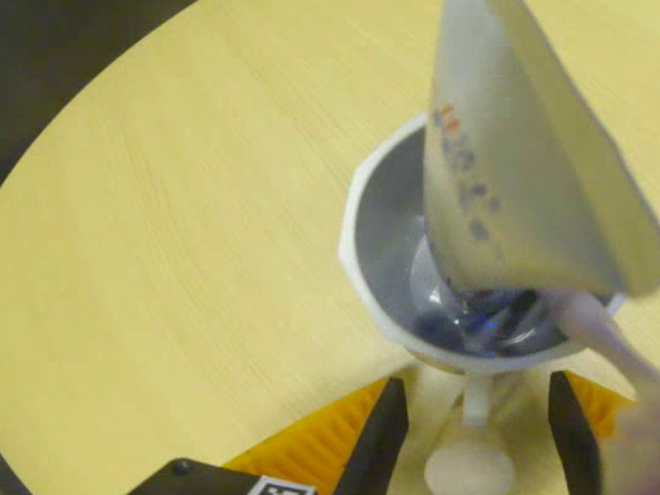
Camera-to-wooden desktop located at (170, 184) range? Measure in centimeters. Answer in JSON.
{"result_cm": 32.6}

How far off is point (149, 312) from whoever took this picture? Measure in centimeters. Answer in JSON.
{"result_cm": 29.9}

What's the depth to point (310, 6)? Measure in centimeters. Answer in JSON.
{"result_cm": 33.7}

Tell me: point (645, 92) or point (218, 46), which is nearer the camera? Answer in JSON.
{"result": "point (645, 92)"}

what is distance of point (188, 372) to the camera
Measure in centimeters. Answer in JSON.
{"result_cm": 27.1}

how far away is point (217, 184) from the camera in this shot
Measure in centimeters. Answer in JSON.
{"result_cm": 30.4}

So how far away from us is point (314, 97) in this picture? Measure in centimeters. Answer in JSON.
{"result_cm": 29.0}

